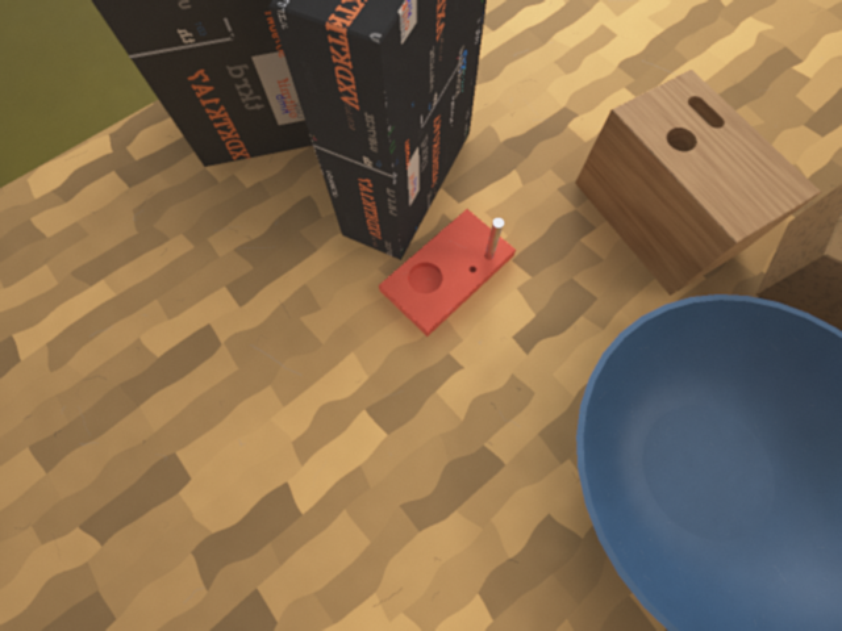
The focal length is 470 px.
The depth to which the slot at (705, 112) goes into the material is 0.7 centimeters.
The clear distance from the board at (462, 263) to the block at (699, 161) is 6.6 centimeters.
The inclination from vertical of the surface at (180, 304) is 90 deg.
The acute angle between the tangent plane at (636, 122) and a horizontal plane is 1 deg.
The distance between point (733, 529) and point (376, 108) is 26.1 centimeters.
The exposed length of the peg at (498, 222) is 3.8 centimeters.
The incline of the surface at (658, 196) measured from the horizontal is 90 deg.
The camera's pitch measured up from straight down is 20 deg.
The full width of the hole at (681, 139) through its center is 1.6 centimeters.
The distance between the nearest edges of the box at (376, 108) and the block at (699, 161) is 8.0 centimeters.
